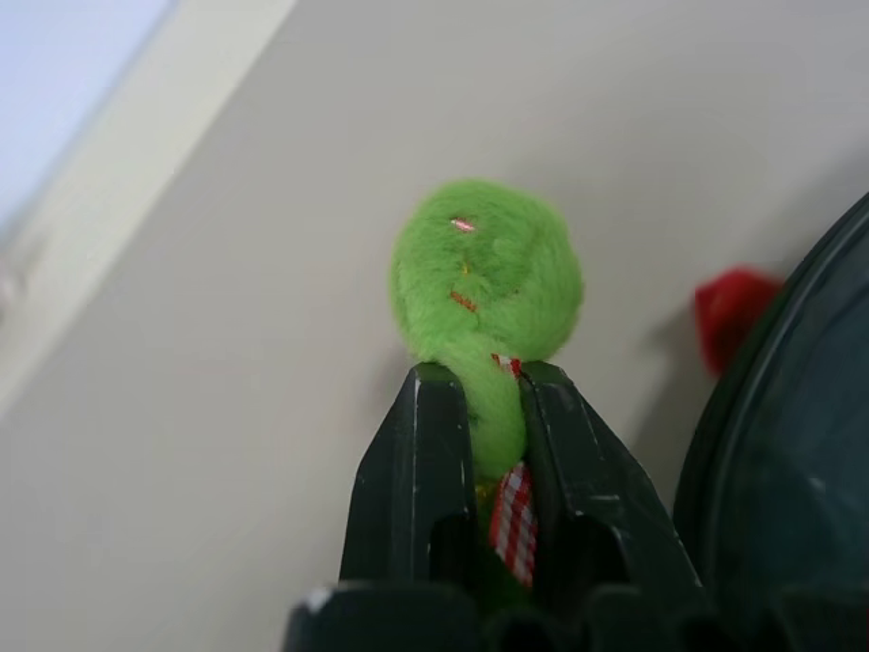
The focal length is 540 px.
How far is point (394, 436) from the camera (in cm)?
7.6
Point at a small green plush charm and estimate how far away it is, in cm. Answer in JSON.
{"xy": [484, 275], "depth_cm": 10.1}
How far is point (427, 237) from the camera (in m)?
0.104
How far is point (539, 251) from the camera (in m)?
0.103
